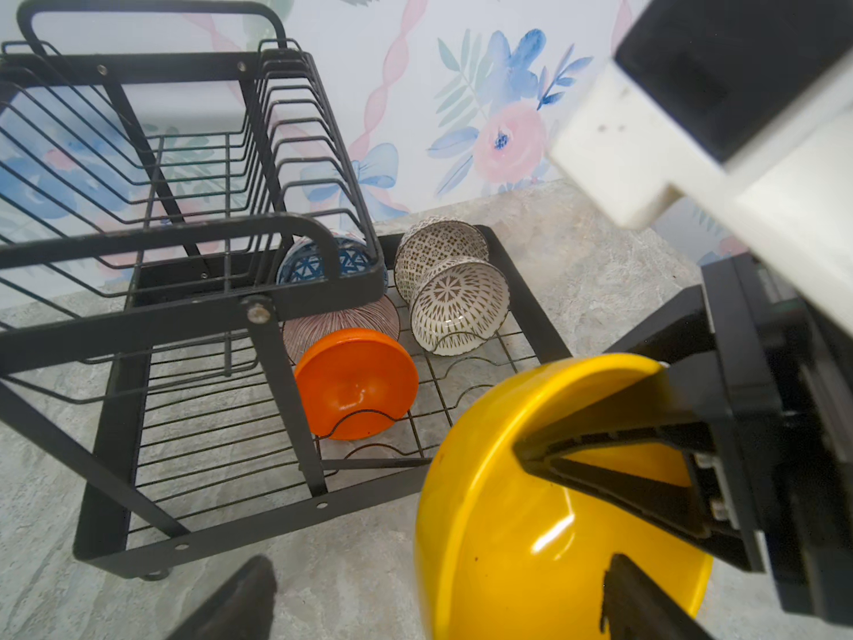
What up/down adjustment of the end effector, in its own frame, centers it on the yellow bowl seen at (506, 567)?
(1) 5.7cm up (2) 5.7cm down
(2)

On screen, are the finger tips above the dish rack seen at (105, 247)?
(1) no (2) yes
(1)

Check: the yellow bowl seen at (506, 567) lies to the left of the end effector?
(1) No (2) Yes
(1)

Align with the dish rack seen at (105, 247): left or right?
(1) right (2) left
(2)

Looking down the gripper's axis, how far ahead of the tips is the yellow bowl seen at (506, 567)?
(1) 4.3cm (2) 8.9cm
(1)

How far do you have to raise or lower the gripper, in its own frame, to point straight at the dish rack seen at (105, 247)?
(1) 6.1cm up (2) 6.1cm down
(1)

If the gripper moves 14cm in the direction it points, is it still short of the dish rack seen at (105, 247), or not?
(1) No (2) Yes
(1)

